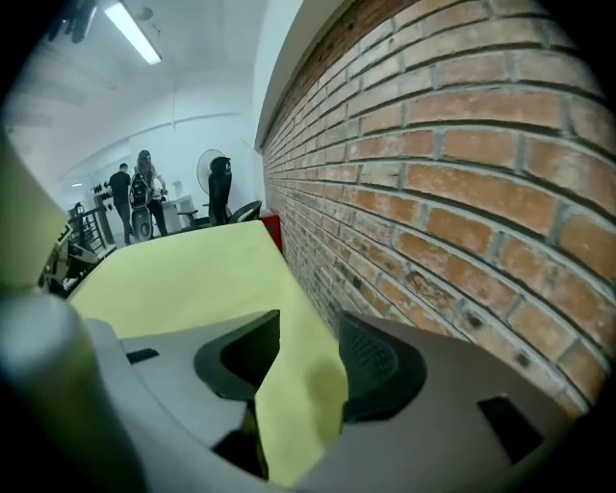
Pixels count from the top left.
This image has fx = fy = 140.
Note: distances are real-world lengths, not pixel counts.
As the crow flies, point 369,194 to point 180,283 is 0.44 metres.
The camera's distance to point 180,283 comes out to 0.21 metres.
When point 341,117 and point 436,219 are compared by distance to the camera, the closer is point 436,219.
